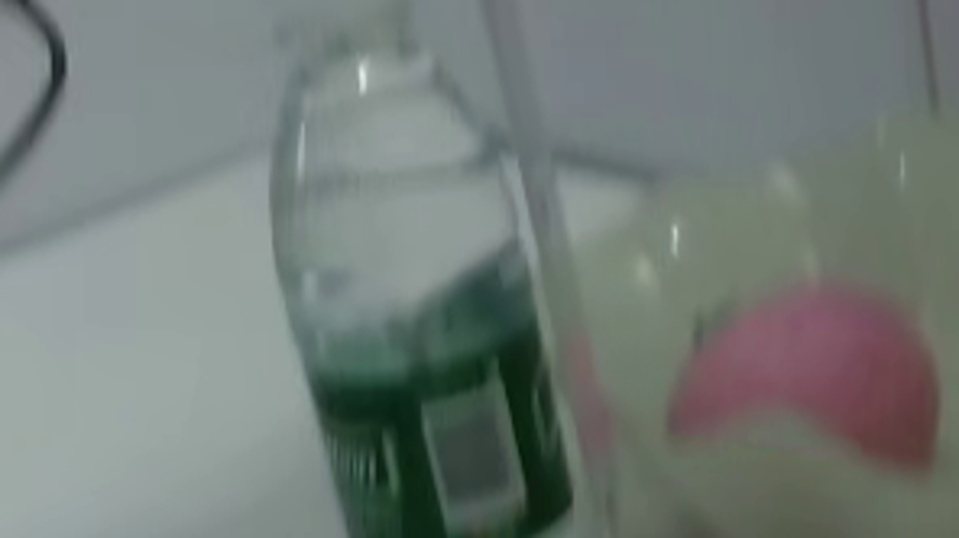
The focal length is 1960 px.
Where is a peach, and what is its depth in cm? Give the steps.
Position in the image: (805, 377)
Edges: (694, 349), (938, 385)
Apparent size = sqrt((938 - 694)**2 + (385 - 349)**2) = 247 px
Real size ~ 5.9 cm
Depth = focal length * real size / apparent size = 1960 * 5.9 / 247 = 46.8 cm
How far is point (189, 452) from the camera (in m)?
0.669
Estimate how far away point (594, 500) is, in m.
0.558
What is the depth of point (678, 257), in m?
0.595
